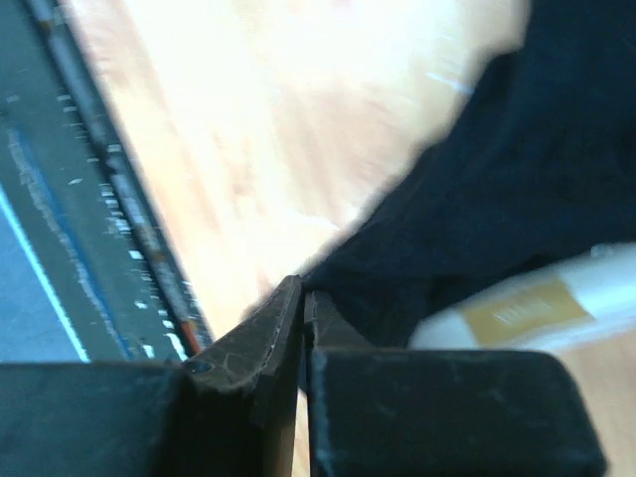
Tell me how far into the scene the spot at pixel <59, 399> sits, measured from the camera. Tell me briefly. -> The spot at pixel <59, 399> is at a depth of 1.3 in.
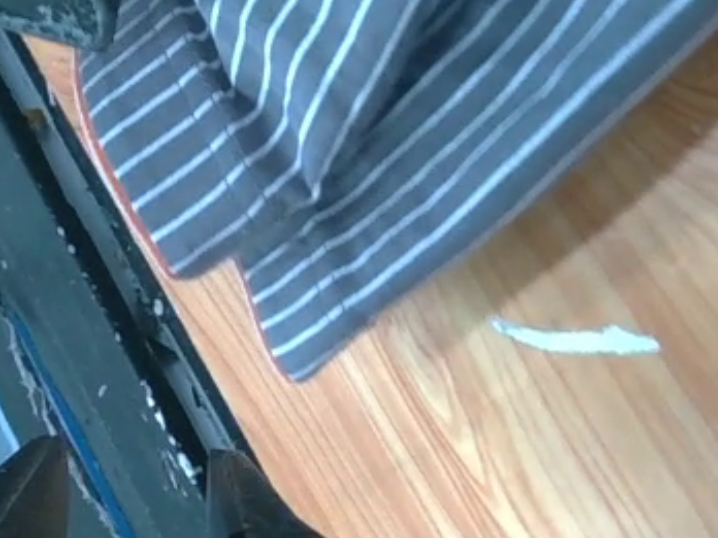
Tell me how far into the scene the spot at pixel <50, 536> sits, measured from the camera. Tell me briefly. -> The spot at pixel <50, 536> is at a depth of 4.7 in.
